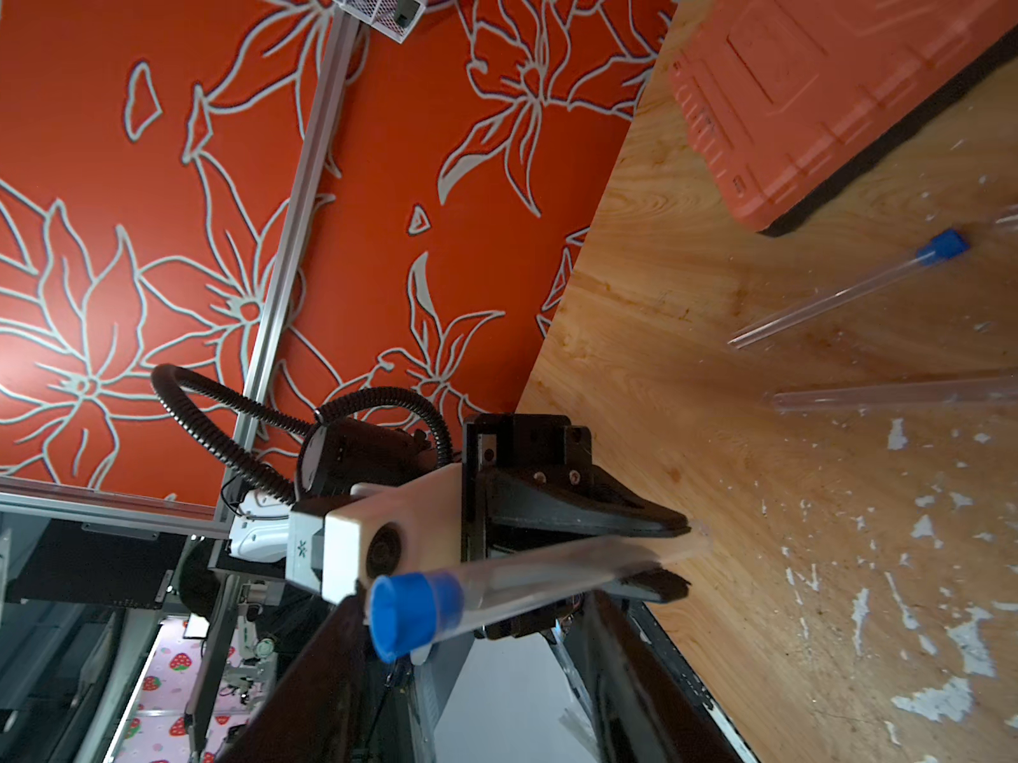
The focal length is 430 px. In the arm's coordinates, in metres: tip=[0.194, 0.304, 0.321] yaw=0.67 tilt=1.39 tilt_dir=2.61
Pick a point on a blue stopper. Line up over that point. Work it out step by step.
Blue stopper: at (949, 245)
Spot straight below the gripper: (479, 615)
Offset right in the image: about 0.089 m
Offset up in the image: about 0.212 m
Image right, in the arm's axes = (cos(yaw), sin(yaw)) = (cos(0.67), sin(0.67)) = (0.784, 0.621)
Image up, in the arm's axes = (-sin(yaw), cos(yaw)) = (-0.621, 0.784)
Move = offset right * image right + offset up * image up = 0.089 * (0.784, 0.621) + 0.212 * (-0.621, 0.784) = (-0.062, 0.221) m
Target = tip + move = (0.194, 0.304) + (-0.062, 0.221) = (0.132, 0.525) m
Distance to move = sqrt((-0.062)^2 + 0.221^2) = 0.230 m
Lined up before moving (within 0.02 m)? 0.230 >= 0.02, so no
